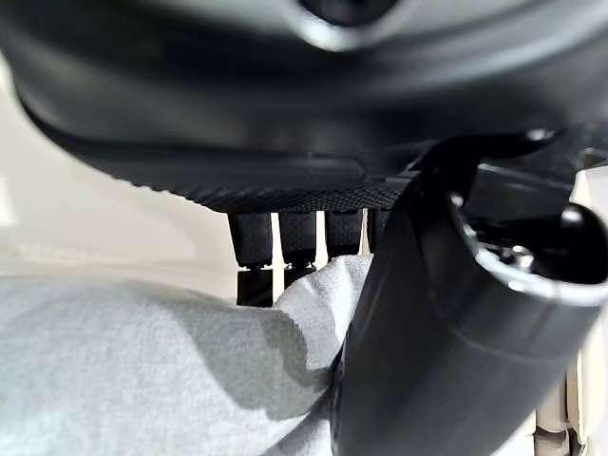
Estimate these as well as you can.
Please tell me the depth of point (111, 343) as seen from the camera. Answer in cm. 10.3 cm.
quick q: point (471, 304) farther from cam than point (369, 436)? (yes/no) No.
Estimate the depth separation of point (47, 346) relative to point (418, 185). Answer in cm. 2.9 cm.
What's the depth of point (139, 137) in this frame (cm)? 6.2 cm.
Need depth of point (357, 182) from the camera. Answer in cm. 7.9 cm.
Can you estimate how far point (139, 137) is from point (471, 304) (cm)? 7.8 cm.
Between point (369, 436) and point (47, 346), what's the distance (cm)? 11.2 cm.
